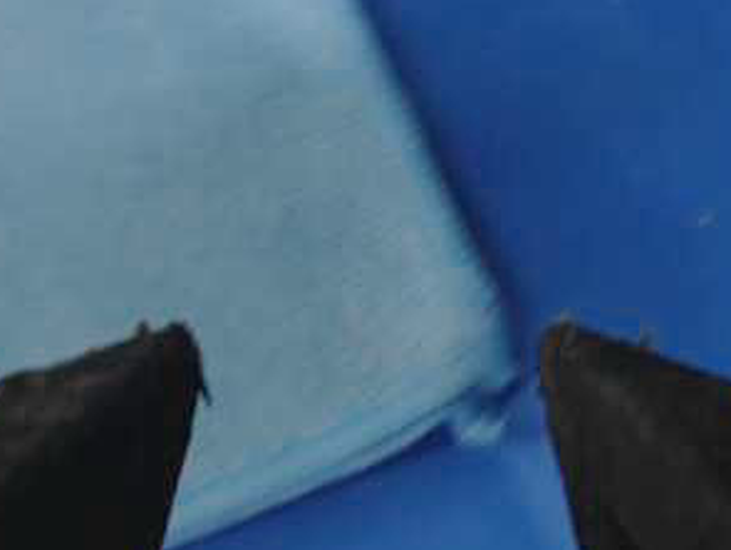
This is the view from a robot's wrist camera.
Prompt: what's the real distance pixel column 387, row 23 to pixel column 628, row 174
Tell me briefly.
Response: About 50 mm apart.

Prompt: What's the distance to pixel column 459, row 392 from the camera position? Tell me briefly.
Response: About 259 mm from the camera.

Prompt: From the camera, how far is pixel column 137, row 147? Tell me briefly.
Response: Somewhere near 271 mm.

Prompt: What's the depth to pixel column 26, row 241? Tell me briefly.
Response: I'd estimate 265 mm.

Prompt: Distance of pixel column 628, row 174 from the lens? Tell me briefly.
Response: Depth: 275 mm.

